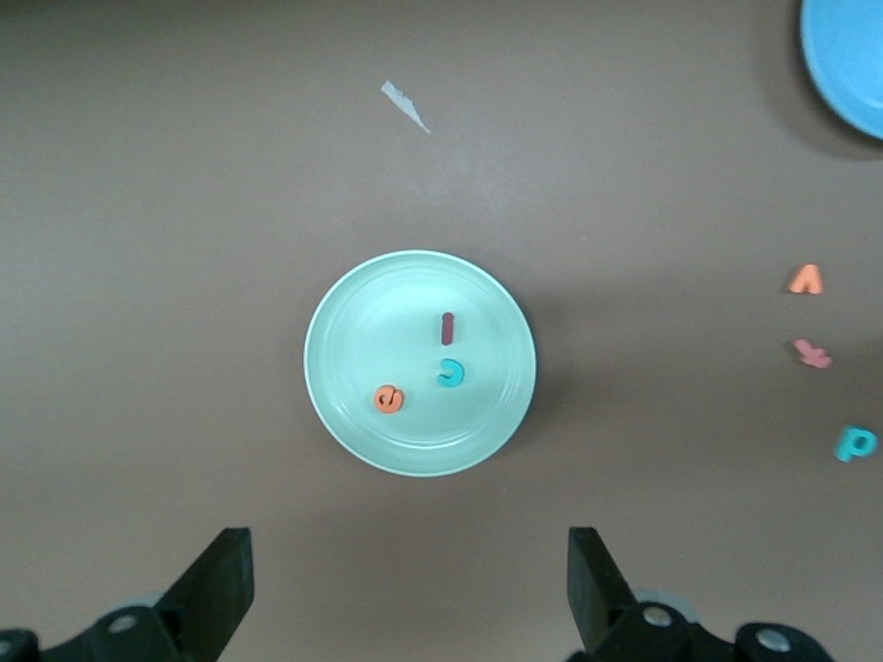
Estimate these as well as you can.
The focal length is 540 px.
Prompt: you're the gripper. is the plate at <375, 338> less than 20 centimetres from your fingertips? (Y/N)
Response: N.

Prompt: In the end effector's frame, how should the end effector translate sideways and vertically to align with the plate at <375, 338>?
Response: 5.1 centimetres to the left, 3.4 centimetres up.

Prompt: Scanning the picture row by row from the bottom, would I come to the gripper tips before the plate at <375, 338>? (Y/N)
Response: Y.

